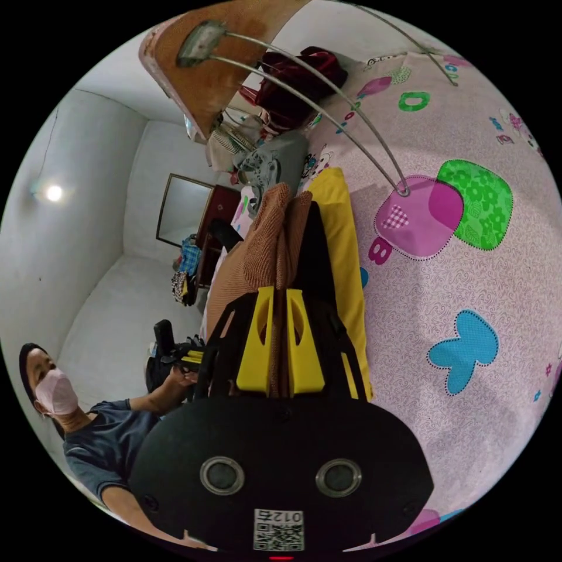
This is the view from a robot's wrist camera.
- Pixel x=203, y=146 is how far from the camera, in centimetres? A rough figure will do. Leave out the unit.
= 299
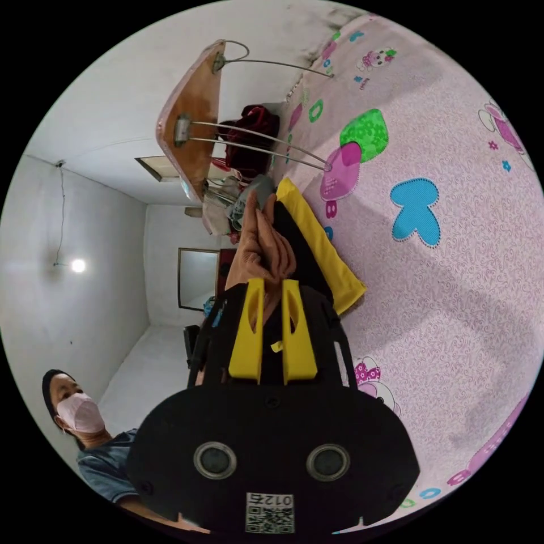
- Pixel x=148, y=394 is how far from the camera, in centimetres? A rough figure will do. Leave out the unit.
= 227
